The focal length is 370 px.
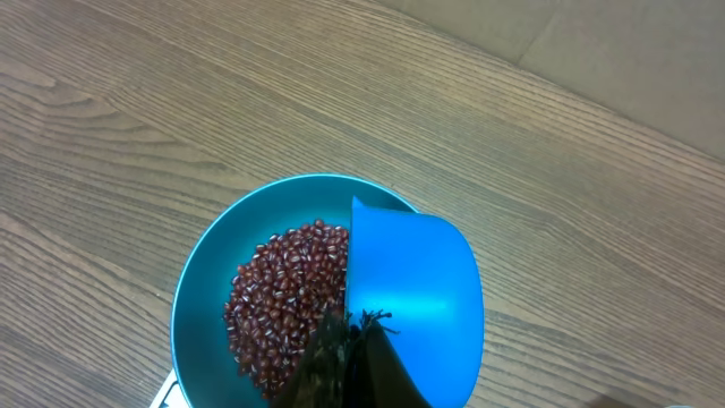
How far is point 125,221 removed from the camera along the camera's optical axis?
314mm

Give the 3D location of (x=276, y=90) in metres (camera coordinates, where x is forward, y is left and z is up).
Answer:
(0.371, 0.083, 0.113)

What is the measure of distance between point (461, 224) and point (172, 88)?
1.015 ft

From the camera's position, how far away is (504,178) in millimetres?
364

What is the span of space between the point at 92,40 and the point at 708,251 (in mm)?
651

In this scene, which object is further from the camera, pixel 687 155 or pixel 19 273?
pixel 687 155

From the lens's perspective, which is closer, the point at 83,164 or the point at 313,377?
the point at 313,377

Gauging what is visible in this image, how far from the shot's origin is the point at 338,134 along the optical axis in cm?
36.2

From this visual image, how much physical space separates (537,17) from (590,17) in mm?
46

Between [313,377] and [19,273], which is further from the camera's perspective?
[19,273]

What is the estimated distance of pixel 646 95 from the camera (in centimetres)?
37.6

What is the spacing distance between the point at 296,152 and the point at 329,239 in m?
0.115

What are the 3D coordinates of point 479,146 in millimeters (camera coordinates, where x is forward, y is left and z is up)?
(373, -122, 56)

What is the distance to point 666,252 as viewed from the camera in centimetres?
35.6

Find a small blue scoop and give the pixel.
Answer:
[414,296]

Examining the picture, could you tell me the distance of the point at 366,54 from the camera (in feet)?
1.299

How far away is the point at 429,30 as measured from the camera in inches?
16.37

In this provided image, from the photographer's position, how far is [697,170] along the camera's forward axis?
391 mm
